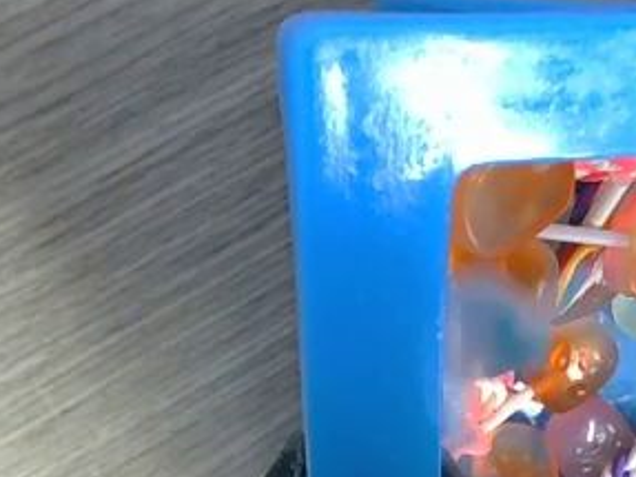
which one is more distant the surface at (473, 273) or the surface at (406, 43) I think the surface at (473, 273).
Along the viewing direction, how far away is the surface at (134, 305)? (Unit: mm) It's 179 mm away.
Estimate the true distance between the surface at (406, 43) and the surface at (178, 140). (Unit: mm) About 104 mm.
